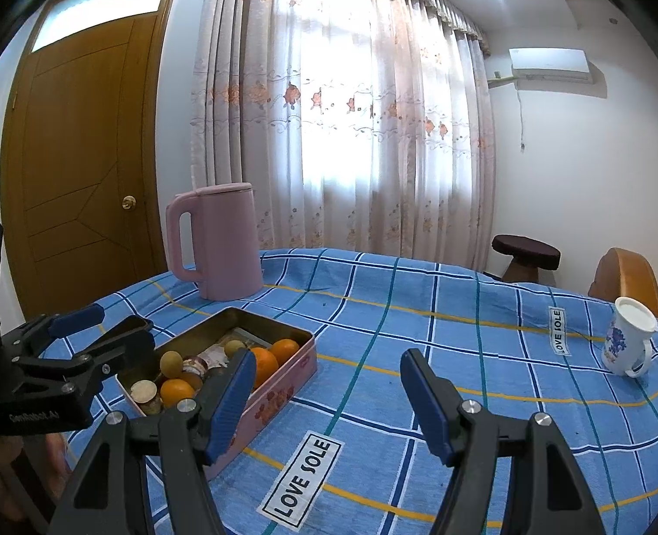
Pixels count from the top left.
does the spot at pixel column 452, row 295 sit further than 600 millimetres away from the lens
no
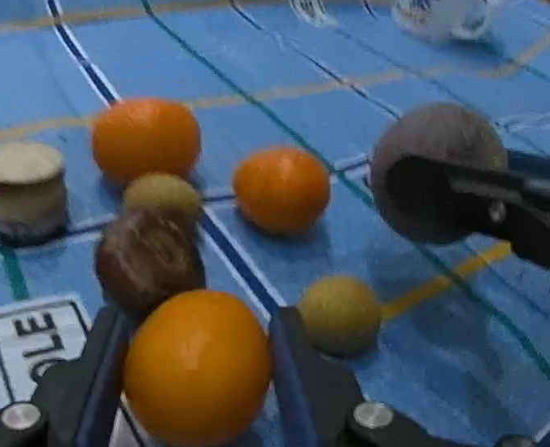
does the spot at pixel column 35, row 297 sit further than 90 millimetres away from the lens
yes
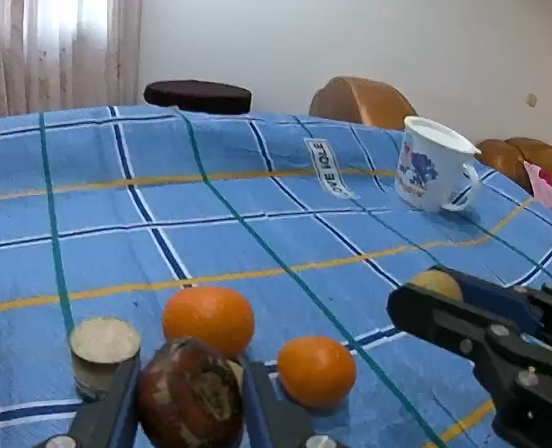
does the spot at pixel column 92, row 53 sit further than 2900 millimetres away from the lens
no
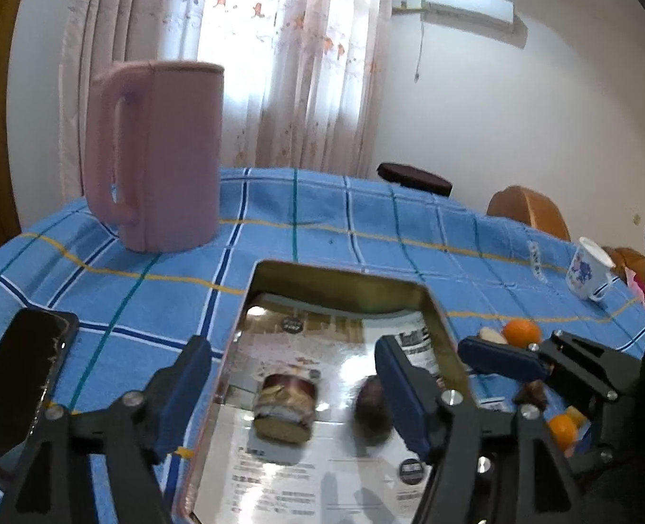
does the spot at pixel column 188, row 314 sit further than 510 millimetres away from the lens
no
